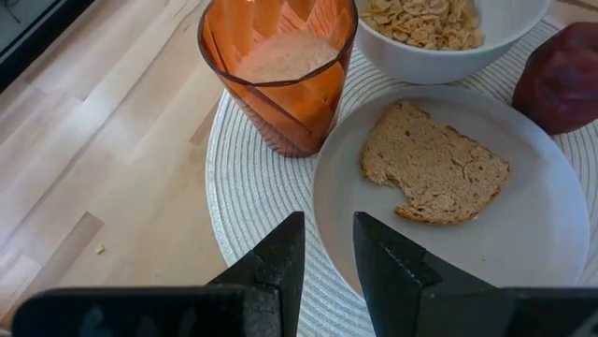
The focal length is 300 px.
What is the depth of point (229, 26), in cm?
18.3
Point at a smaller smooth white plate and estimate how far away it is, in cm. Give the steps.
Location: (519, 247)
Opposite edges: (312, 194), (579, 182)
Apparent span = √((579 − 312)² + (194 − 182)²) = 267 px
Real span ≈ 18.2 cm
Distance from the camera = focal length × real span ÷ apparent span = 300 × 18.2 ÷ 267 = 20.4 cm
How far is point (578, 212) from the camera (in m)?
0.198
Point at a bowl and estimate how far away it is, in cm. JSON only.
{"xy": [418, 65], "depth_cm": 20.0}
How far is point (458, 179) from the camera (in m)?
0.220
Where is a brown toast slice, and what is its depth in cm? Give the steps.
Location: (424, 159)
Opposite edges: (368, 136), (484, 206)
Apparent span = √((484 − 368)² + (206 − 136)²) = 135 px
Real span ≈ 9.7 cm
Distance from the camera = focal length × real span ÷ apparent span = 300 × 9.7 ÷ 135 = 21.6 cm
